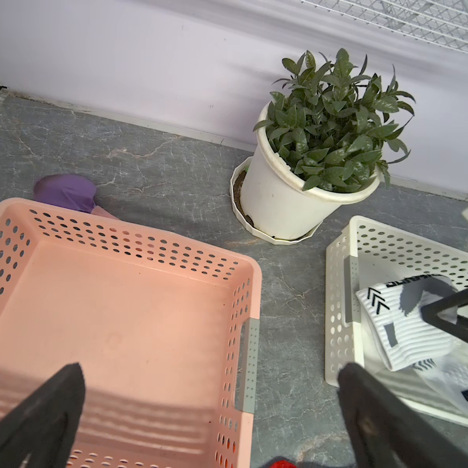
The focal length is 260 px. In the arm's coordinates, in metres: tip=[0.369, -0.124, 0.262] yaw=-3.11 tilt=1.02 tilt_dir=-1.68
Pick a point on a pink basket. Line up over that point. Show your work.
Pink basket: pixel (137, 239)
Where the gripper would land: (160, 391)
Error right in the picture ≈ -0.043 m
Error up in the picture ≈ 0.148 m
Picture right, in the arm's axes = (cos(yaw), sin(yaw)) = (cos(-3.11), sin(-3.11)) = (-1.000, -0.032)
Picture up, in the arm's axes = (-sin(yaw), cos(yaw)) = (0.032, -1.000)
Move = error right · picture right + error up · picture up = -0.043 · (-1.000, -0.032) + 0.148 · (0.032, -1.000) = (0.048, -0.147) m
New position = tip + move = (0.369, -0.124) + (0.048, -0.147) = (0.417, -0.271) m
Length of the move = √(0.048² + (-0.147)²) = 0.155 m
Lined up before moving (within 0.02 m)? 0.155 ≥ 0.02, so no
